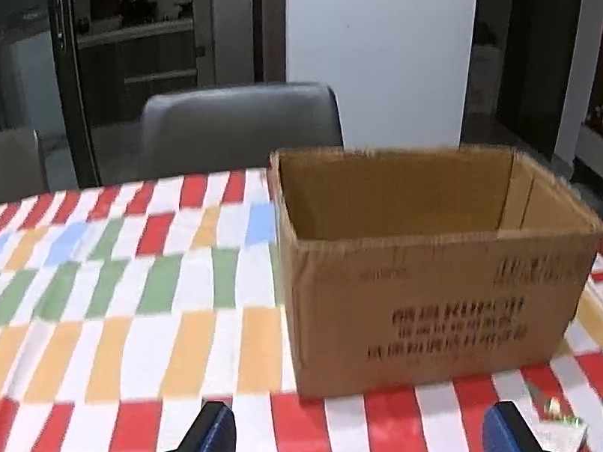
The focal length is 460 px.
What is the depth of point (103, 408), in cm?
33.9
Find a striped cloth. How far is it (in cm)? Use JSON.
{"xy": [79, 334], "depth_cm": 40.3}
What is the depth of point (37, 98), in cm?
125.7
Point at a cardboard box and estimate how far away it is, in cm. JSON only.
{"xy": [424, 266], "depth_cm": 29.0}
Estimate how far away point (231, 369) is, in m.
0.386
